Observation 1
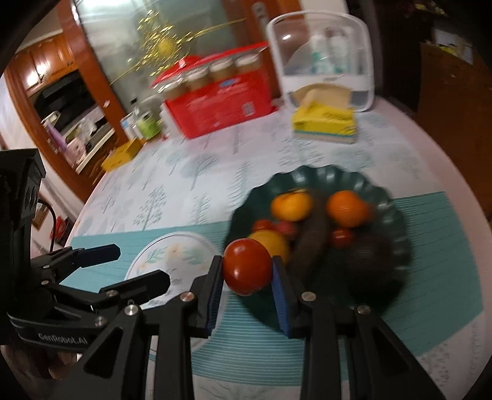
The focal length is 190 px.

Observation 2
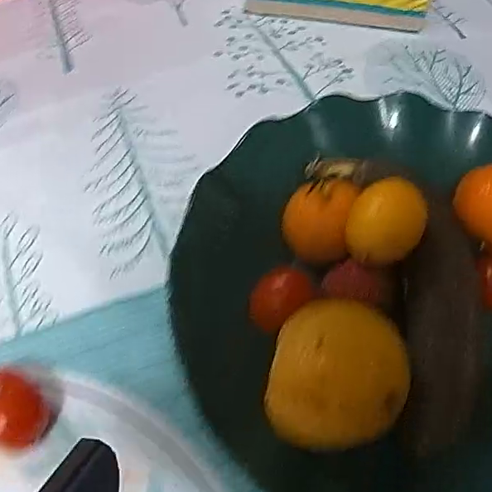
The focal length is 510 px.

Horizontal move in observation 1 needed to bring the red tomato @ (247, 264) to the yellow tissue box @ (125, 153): left.
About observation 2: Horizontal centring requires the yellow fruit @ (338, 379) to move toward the left.
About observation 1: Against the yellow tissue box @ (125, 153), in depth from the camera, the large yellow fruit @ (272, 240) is closer.
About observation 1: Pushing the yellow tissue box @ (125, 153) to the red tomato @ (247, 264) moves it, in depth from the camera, closer
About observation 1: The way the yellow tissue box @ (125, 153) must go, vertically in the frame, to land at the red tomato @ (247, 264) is down.
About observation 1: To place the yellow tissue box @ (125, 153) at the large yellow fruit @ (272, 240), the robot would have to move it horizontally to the right in the image.
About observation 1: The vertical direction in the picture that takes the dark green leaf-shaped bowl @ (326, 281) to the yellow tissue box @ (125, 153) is up.
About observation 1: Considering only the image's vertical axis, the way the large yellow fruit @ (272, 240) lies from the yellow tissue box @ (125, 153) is down.
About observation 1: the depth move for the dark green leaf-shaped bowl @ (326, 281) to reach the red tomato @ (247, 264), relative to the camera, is closer
